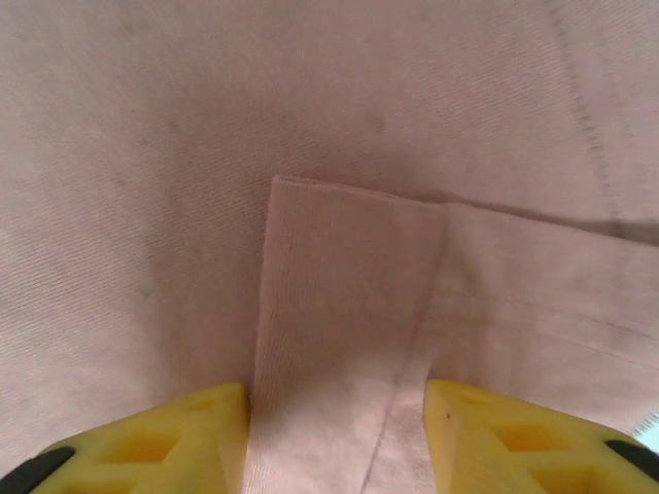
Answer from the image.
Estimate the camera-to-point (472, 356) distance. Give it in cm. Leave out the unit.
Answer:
9.7
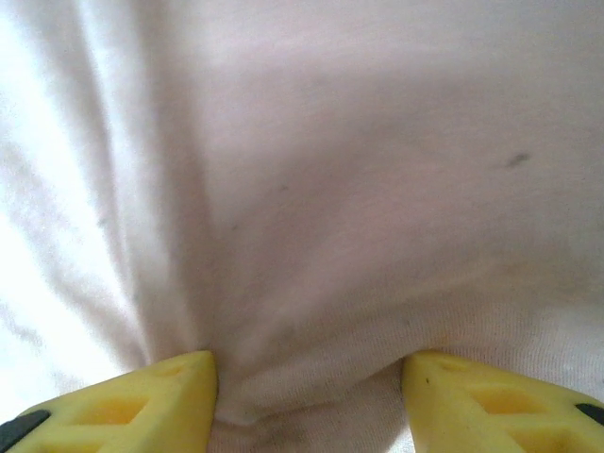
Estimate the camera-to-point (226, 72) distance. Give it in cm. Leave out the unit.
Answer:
8.0
